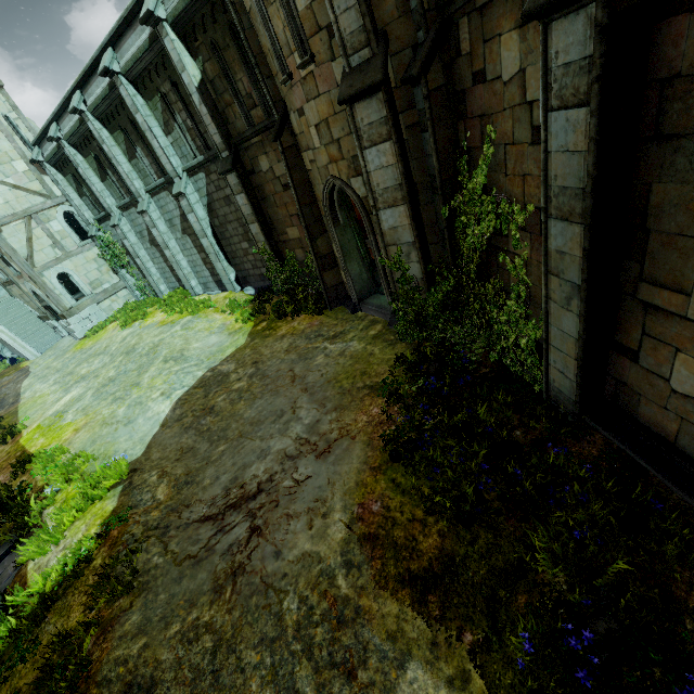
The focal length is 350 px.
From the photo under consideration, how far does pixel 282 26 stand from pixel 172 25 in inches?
256

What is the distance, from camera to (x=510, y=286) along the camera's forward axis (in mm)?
6656

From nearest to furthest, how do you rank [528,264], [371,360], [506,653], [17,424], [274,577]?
[506,653], [274,577], [528,264], [371,360], [17,424]

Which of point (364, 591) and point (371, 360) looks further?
point (371, 360)

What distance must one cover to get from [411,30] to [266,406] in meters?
8.12

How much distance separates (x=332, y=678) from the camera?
3959mm

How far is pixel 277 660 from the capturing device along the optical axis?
429 centimetres

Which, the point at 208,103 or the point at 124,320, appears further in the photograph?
the point at 124,320

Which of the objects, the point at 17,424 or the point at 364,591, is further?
the point at 17,424

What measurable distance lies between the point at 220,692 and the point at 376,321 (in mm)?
8320

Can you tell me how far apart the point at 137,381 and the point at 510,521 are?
12.2 metres

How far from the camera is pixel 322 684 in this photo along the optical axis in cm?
395

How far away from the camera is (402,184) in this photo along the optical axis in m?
6.86

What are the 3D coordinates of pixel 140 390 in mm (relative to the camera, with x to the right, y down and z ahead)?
(-6776, 1441, 11383)

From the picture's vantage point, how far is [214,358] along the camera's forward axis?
1232cm

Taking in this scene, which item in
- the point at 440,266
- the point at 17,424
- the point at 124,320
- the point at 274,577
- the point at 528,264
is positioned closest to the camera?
the point at 274,577

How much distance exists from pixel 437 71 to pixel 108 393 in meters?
13.4

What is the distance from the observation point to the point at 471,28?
521 cm

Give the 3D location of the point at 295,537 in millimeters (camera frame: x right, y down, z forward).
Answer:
(-823, 3042, 5547)

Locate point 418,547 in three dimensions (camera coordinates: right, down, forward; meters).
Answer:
(0.97, 2.73, 4.74)

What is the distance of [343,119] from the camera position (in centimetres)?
744

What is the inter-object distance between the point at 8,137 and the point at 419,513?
27.9 m

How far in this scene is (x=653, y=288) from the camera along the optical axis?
3889 mm
